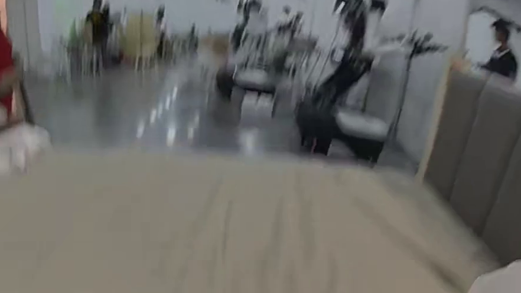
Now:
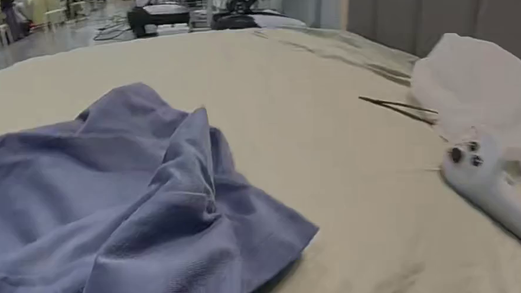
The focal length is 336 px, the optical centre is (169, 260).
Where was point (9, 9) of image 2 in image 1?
[103, 38]
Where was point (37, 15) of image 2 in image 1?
[130, 50]
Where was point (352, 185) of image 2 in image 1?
out of view
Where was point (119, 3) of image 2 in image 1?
[210, 53]
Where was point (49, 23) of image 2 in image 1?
[140, 61]
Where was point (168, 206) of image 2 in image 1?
out of view
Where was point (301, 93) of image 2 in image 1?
out of view
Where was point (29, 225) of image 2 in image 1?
out of view
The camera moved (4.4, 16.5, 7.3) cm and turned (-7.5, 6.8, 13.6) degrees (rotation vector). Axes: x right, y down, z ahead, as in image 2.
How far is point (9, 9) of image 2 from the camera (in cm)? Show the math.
Same point in image 1: (103, 38)
Lens distortion: too large to triangulate
Depth by eye ≈ 450.2 cm
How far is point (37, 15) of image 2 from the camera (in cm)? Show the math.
Same point in image 1: (130, 50)
Lens distortion: too large to triangulate
Depth by eye ≈ 479.5 cm
